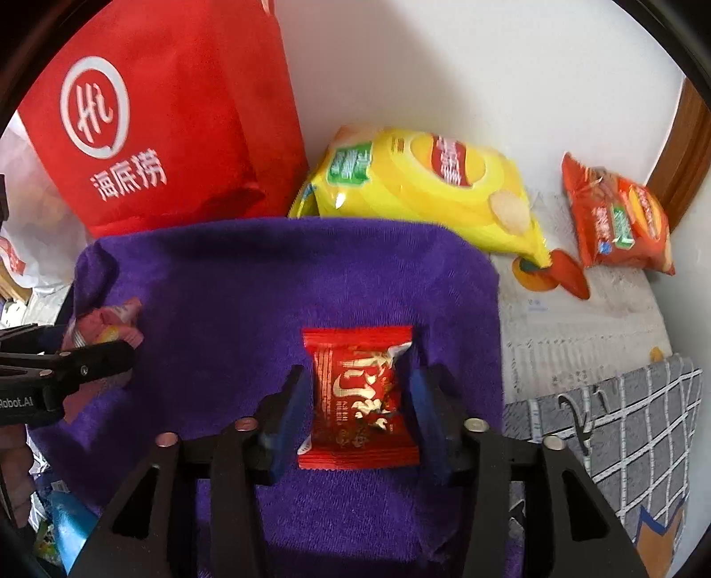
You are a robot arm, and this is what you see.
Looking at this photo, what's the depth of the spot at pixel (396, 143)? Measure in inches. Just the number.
7
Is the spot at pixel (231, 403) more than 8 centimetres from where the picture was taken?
Yes
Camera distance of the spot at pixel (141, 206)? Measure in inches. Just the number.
6
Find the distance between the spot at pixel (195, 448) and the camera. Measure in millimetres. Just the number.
63
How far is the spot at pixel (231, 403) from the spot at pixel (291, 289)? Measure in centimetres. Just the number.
8
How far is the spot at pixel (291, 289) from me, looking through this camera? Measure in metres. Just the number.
0.17
